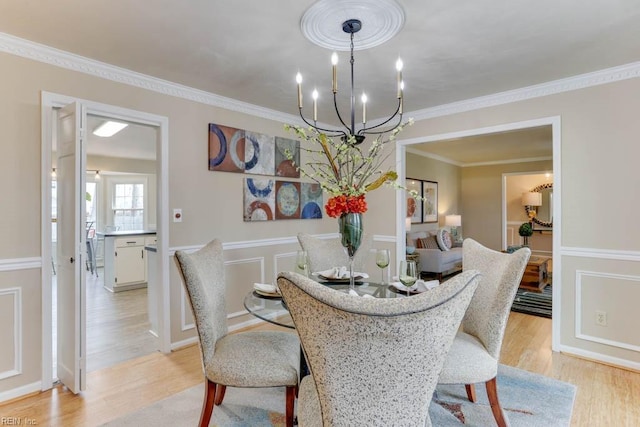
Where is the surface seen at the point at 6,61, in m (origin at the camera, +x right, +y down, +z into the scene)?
(-2.09, -1.01, 2.24)

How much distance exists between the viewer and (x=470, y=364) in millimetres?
1746

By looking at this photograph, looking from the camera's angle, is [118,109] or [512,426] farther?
[118,109]

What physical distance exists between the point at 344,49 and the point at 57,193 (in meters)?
2.43

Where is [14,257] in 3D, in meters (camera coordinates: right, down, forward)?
(-2.07, 0.30, 2.29)

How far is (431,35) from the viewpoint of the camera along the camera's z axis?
216cm

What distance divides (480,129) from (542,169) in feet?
16.4

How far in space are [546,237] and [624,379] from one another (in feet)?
21.6

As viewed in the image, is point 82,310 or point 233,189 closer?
point 82,310

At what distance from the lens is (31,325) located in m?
2.34

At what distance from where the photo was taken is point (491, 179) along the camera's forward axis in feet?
26.1

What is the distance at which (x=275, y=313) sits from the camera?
1.77 metres

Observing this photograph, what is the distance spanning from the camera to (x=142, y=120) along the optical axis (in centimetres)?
287

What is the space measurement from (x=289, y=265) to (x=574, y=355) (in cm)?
289

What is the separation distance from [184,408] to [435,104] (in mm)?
3541

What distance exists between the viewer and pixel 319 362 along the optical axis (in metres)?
1.07

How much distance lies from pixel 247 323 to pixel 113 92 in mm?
2520

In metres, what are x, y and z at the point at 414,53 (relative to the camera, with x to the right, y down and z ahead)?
(0.68, -1.15, 2.42)

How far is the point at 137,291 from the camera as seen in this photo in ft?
17.0

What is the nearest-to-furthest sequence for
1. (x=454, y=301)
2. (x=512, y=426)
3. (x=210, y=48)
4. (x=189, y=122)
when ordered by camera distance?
(x=454, y=301)
(x=512, y=426)
(x=210, y=48)
(x=189, y=122)

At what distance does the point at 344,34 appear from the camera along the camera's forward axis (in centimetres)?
214

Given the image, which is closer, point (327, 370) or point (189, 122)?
point (327, 370)

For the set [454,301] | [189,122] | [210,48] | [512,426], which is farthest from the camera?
[189,122]
